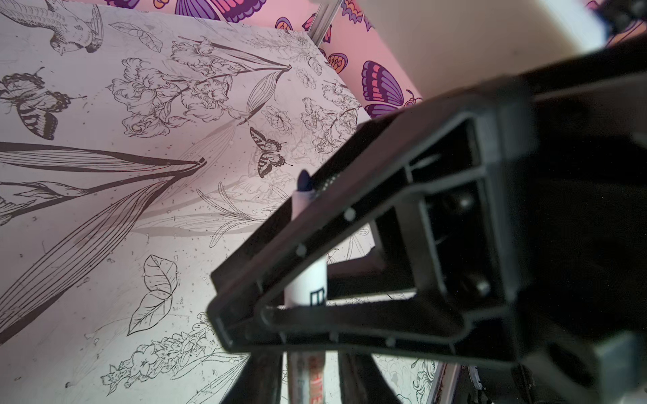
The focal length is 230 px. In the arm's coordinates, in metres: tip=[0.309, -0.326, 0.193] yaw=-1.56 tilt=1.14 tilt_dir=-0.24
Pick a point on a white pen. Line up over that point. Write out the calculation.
White pen: pixel (302, 364)
Spot straight below the gripper: (308, 328)
Gap right in the image ≈ -0.007 m
Gap up in the image ≈ -0.012 m
Image right, in the arm's axes = (cos(yaw), sin(yaw)) = (cos(-1.56), sin(-1.56)) = (0.011, -1.000)
Image up, in the arm's axes = (-sin(yaw), cos(yaw)) = (1.000, 0.011)
Move = gap right × image right + gap up × image up = -0.007 × (0.011, -1.000) + (-0.012) × (1.000, 0.011) = (-0.012, 0.007) m
Goal = tip + move = (0.309, -0.326) + (-0.012, 0.007) = (0.297, -0.319) m
Length of the move = √((-0.012)² + 0.007²) = 0.014 m
Lined up before moving (within 0.02 m)? 0.014 < 0.02, so yes
